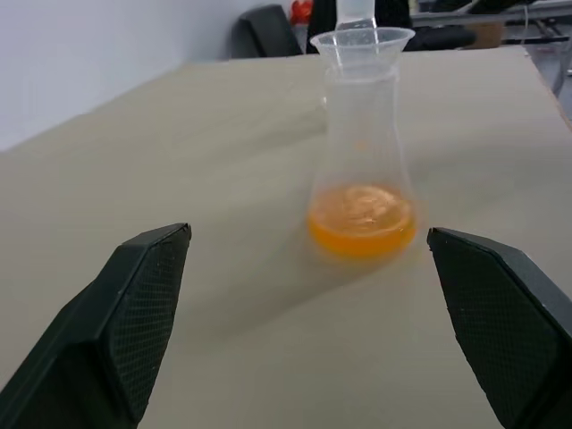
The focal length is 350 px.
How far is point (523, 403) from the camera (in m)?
0.063
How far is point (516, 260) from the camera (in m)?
0.071
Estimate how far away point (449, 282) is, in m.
0.091
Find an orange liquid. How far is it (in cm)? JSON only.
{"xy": [360, 221], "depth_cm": 25.2}
